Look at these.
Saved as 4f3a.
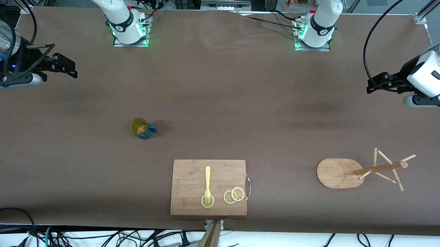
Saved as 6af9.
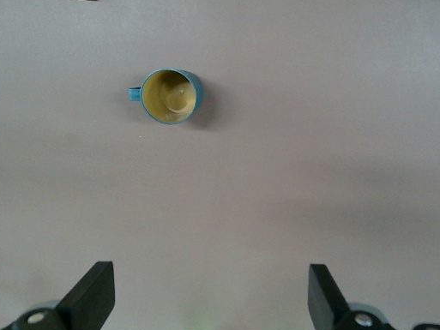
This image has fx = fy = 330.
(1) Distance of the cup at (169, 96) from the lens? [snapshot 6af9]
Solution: 0.57 m
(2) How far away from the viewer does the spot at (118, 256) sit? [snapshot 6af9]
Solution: 0.67 m
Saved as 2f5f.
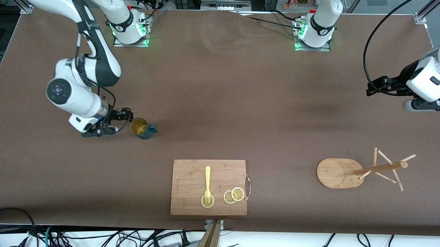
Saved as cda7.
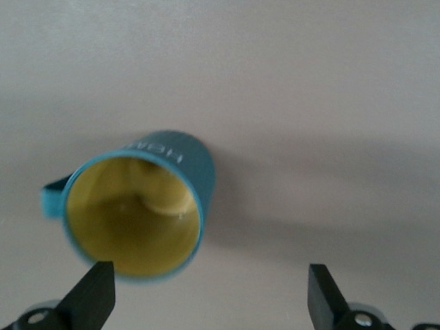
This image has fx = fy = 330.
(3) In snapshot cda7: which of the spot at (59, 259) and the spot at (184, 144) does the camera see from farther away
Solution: the spot at (59, 259)
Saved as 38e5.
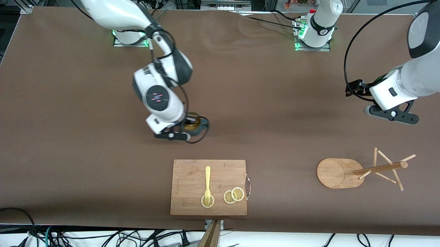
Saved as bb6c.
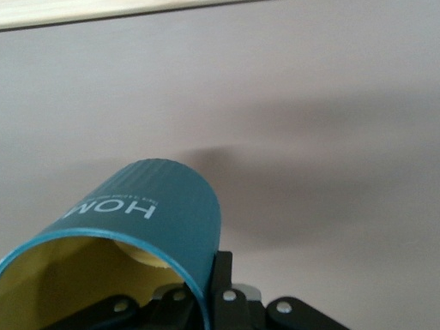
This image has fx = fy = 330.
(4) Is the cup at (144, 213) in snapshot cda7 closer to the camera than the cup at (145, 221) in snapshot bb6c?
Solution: nope
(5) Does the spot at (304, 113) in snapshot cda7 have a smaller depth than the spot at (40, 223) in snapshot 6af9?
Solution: yep
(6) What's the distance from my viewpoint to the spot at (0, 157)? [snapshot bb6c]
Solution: 0.30 m
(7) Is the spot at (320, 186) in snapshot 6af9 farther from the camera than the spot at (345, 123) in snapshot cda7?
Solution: yep
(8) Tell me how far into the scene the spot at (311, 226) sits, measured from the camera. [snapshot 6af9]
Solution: 0.61 m
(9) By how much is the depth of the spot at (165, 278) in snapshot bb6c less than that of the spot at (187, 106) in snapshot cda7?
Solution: 0.06 m
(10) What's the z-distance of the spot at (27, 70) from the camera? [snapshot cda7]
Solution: 0.28 m
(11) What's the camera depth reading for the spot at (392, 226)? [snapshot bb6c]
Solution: 0.29 m
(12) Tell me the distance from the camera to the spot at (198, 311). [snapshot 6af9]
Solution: 0.69 m
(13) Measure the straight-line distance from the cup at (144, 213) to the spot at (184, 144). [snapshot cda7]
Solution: 0.08 m
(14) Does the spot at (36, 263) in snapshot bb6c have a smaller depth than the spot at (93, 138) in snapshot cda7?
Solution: yep
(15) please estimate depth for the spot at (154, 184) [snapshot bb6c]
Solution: 0.15 m
